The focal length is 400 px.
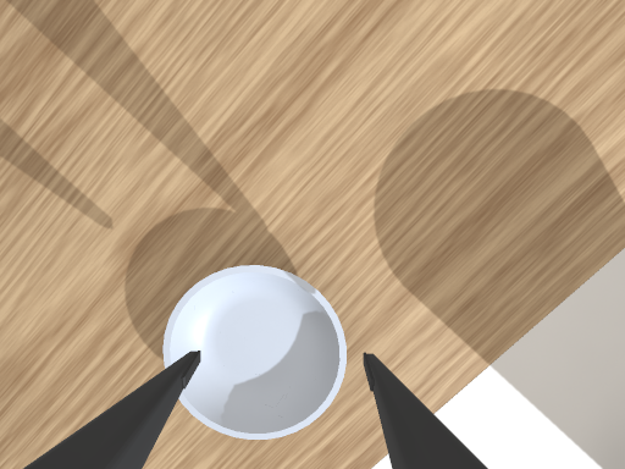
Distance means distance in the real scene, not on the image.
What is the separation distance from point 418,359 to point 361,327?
0.102 feet

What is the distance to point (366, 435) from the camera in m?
0.195

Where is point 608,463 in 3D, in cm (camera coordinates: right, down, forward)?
(14.5, 11.2, 19.4)

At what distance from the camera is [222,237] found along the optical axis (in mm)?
182

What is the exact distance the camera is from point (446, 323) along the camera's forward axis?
186 mm

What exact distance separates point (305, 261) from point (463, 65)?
0.359ft

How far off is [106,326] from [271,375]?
8.2cm

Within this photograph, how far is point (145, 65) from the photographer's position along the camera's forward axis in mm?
173

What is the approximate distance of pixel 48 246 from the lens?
0.185 m

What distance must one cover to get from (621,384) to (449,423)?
83 mm

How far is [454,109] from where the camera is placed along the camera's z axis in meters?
0.173

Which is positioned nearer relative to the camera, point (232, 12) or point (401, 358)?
point (232, 12)

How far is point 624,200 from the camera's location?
6.96 inches

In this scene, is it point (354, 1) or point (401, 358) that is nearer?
point (354, 1)

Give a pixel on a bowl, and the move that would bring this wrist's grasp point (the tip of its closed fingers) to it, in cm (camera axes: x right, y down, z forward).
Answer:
(256, 352), offset (-1.4, 0.8, 3.4)

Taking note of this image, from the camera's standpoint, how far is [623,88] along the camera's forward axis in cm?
17.0

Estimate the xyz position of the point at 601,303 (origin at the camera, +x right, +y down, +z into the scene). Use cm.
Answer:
(13.3, 3.2, 18.3)
